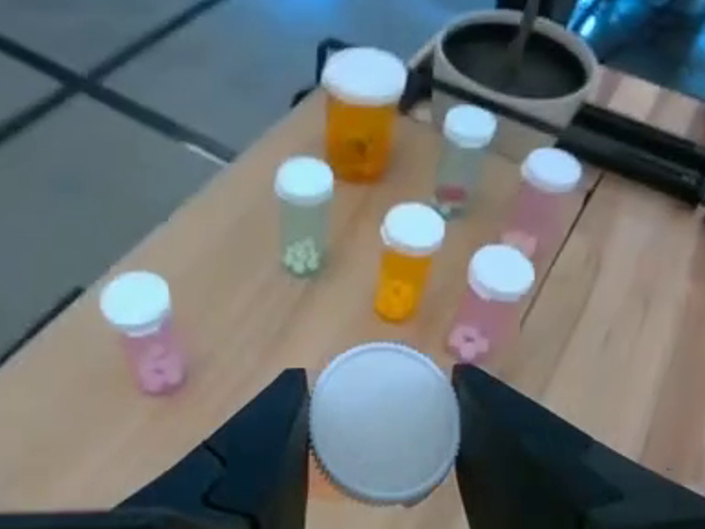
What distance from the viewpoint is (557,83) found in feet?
1.66

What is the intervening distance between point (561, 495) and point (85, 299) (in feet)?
0.93

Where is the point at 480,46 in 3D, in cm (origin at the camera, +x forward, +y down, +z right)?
(51.7, -18.4, 10.7)

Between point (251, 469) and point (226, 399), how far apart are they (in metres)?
0.21

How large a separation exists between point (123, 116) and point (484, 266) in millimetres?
1978

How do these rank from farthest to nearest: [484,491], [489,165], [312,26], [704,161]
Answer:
[312,26]
[704,161]
[489,165]
[484,491]

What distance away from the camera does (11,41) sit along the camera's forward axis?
2.21m

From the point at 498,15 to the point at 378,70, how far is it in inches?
9.82

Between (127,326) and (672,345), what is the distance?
0.45 metres

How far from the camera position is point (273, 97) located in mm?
2098

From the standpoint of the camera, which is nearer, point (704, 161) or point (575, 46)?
point (575, 46)

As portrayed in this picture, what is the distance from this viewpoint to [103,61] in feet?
7.13

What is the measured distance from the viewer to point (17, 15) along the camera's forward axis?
2.32 m

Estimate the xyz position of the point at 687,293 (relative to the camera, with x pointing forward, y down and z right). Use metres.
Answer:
(0.534, 0.026, 0.293)

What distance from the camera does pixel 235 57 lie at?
224.5cm

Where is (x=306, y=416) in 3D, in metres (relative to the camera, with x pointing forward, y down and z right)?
(0.093, 0.024, -0.007)

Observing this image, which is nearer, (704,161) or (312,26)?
(704,161)

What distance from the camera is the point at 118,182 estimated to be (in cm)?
177.3

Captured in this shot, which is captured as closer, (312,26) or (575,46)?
(575,46)

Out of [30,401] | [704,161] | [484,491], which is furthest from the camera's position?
[704,161]

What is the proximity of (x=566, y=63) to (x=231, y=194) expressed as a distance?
1.071ft

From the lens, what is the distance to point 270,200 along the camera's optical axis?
0.36m

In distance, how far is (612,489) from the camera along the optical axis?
6.3cm
